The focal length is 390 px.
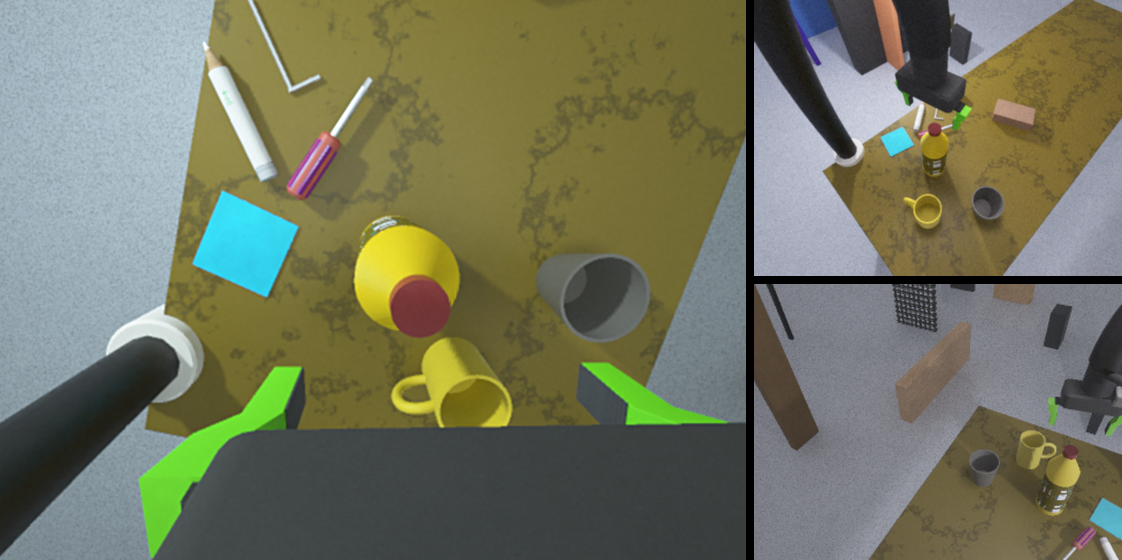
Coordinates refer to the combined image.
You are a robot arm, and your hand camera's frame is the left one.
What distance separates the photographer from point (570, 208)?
1.293ft

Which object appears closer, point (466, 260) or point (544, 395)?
point (466, 260)

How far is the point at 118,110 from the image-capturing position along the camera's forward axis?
3.609ft

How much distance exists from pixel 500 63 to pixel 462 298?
23.3cm

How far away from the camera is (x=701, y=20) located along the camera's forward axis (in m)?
0.357

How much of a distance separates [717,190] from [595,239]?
0.438 feet

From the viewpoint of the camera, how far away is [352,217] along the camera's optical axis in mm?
393

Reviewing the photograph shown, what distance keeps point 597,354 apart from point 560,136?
239mm

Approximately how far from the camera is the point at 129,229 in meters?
1.172

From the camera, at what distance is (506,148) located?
0.380 metres

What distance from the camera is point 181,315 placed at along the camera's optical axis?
0.412 metres

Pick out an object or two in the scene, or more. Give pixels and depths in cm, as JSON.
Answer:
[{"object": "hex key", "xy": [275, 53], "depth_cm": 35.5}, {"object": "marker", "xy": [239, 117], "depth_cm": 35.4}, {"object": "mug", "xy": [466, 396], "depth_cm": 41.9}, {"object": "cup", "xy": [594, 293], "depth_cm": 39.3}, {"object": "screwdriver", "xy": [322, 151], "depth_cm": 35.8}, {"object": "bottle", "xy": [398, 260], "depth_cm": 22.4}]

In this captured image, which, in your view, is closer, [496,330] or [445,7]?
[445,7]

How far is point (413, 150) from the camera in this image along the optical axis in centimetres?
37.9

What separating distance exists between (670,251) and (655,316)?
0.072m

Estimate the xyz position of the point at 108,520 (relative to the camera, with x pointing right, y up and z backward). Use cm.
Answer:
(-90.3, -82.1, -138.4)

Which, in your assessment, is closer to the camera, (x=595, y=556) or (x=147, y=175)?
(x=595, y=556)

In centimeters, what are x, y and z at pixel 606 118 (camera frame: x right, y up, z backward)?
(23.2, 16.0, -37.5)
